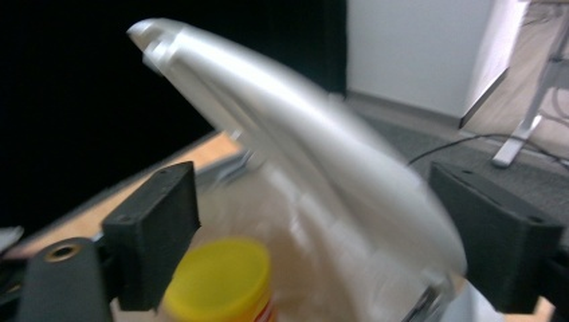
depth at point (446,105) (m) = 1.60
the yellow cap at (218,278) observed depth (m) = 0.19
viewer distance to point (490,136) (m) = 1.52
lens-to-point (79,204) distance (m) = 1.09
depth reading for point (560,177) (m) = 1.25
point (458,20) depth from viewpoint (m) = 1.34
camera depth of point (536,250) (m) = 0.06
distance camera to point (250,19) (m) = 1.27
